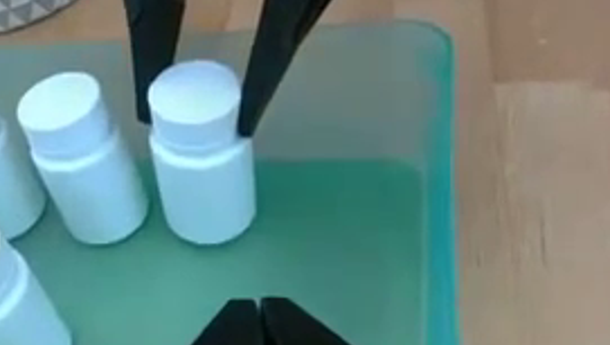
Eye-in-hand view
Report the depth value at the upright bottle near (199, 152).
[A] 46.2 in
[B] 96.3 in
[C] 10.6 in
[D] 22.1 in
C
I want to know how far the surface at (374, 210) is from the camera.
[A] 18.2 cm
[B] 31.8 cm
B
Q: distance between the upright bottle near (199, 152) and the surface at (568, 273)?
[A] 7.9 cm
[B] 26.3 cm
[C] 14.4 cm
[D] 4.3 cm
C
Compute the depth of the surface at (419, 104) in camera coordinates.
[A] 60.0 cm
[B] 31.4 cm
B
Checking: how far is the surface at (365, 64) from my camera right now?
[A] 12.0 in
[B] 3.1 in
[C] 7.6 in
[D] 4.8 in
A
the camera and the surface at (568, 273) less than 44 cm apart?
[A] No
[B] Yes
B
